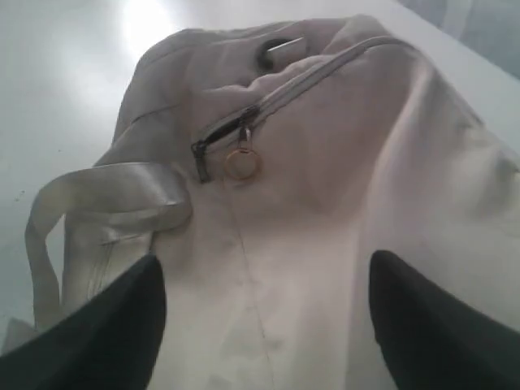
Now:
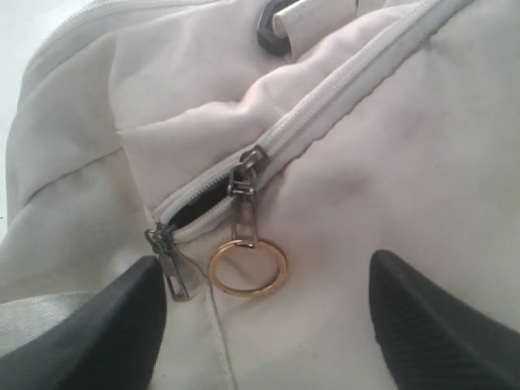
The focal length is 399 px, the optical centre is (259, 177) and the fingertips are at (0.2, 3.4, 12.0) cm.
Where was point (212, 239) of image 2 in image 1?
[226, 150]
